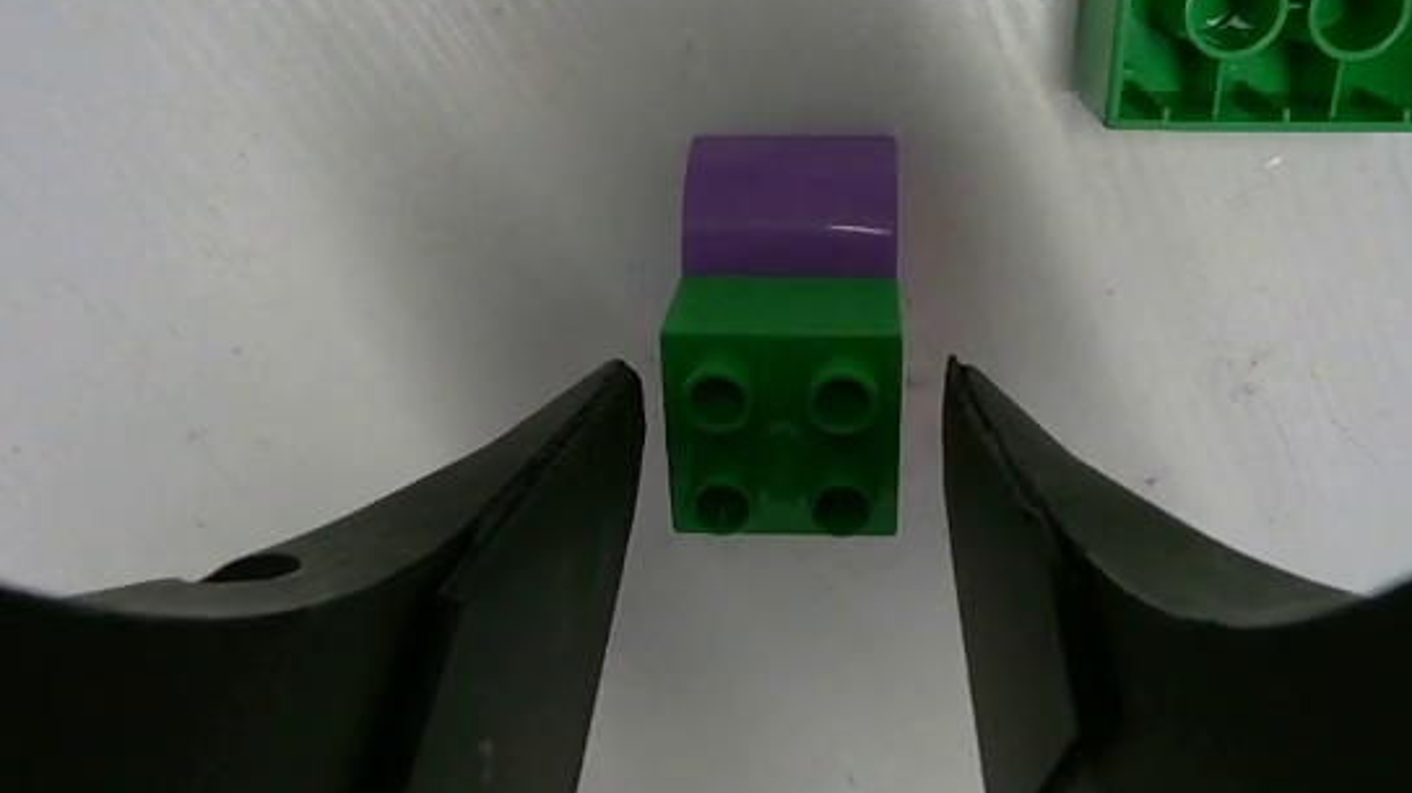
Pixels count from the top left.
To make the larger green lego near [1293, 6] bump the small green lego near [784, 404] by a sideways shove, should the shove go leftward or rightward, as the camera sees it?
leftward

If you trim the photo inward from its left edge, which gets cut off first, the small green lego near [784, 404] or the larger green lego near [1293, 6]?
the small green lego

In pixel coordinates where y counts downward from the top row, which of the purple lego near [794, 204] or the small green lego near [784, 404] has the larger y value?
the small green lego

